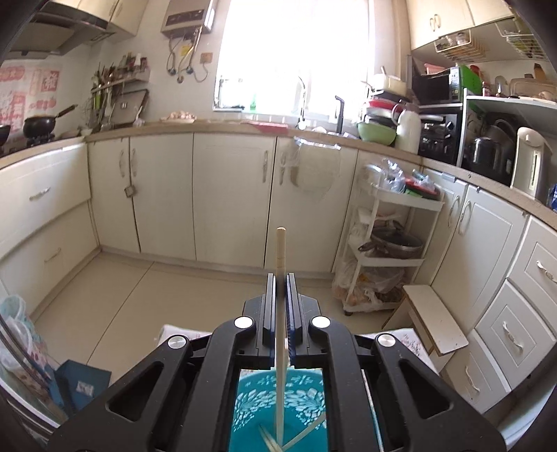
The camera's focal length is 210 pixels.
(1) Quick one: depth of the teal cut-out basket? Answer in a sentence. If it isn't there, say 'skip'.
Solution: The distance from the camera to the teal cut-out basket is 15.0 centimeters.
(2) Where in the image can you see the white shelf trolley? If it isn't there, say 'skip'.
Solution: <389, 250>
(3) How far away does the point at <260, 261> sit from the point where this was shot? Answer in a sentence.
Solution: The point at <260, 261> sits 112.0 centimeters from the camera.
